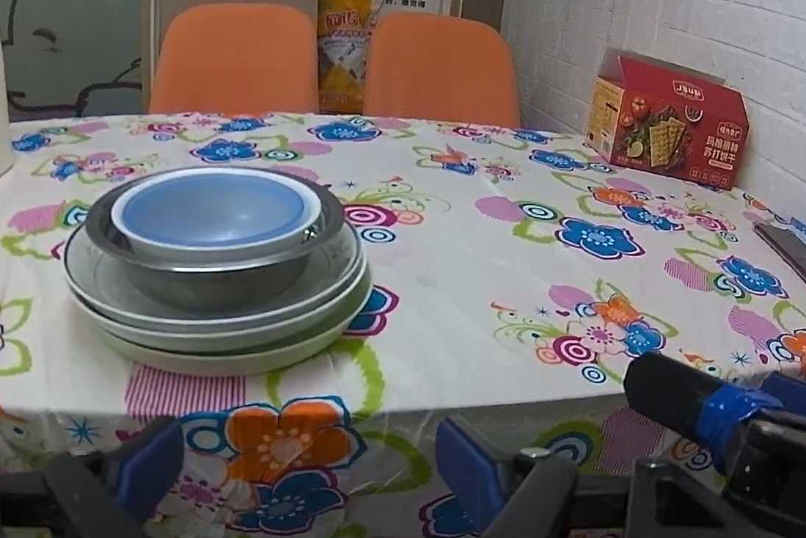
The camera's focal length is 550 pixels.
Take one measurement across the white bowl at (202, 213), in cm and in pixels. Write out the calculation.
Actual span ≈ 11.3 cm
Edge pixels: (111, 215), (320, 215)
Span in the image = 320 - 111 = 209 px
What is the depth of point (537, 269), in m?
0.39
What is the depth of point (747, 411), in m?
0.10
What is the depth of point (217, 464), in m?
0.26
